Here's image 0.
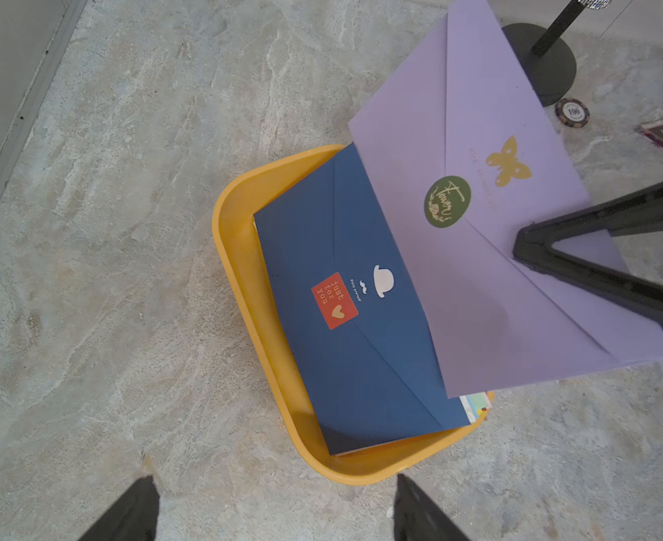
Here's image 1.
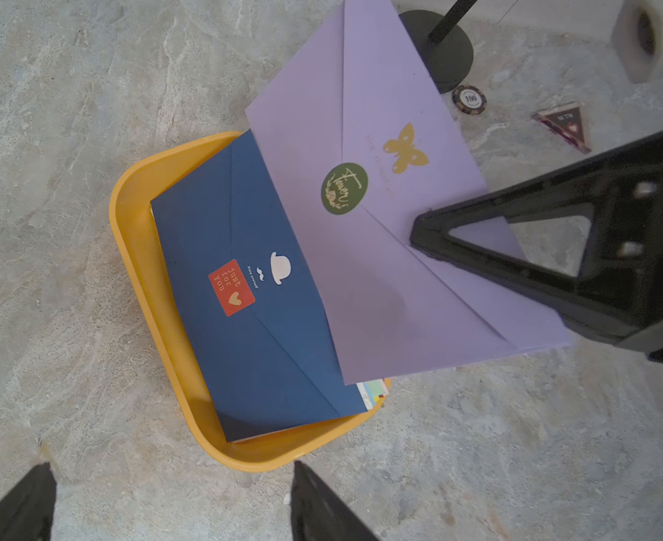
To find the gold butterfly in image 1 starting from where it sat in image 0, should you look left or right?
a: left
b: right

a

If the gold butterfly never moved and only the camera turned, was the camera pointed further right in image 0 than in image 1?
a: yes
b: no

b

